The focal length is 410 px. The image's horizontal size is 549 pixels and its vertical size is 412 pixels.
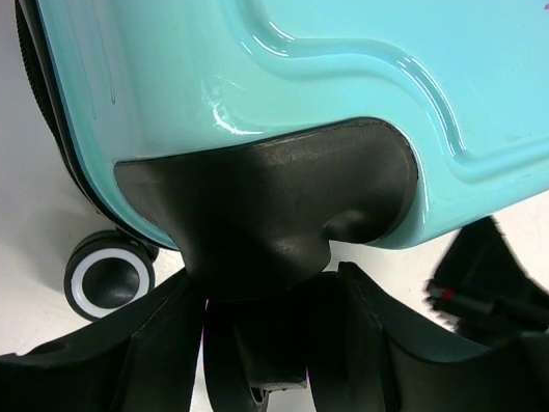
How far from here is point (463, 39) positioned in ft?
0.41

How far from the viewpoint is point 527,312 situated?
0.813 ft

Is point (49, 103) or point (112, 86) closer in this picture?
point (112, 86)

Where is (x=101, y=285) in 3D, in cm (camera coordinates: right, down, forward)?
(-11.3, 5.2, 26.6)

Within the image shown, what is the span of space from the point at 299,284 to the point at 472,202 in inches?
2.58

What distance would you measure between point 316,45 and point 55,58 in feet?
0.31

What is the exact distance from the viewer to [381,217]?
0.12 metres

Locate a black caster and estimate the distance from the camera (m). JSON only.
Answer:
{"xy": [262, 392], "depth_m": 0.137}

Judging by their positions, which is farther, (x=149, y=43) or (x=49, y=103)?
(x=49, y=103)

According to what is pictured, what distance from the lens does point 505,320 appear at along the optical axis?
0.26 metres

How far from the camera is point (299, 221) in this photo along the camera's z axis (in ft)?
0.36

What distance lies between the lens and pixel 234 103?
0.319 ft

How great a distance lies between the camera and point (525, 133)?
144 mm

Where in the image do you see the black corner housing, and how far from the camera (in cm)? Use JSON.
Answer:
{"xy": [274, 206], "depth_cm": 10.5}

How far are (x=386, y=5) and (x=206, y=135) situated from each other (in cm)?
6.1

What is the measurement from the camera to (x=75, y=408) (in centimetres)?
6.0

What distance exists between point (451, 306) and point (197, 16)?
0.27 metres

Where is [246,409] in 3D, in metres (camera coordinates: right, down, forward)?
(-0.009, 0.067, 0.131)

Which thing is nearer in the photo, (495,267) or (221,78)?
(221,78)
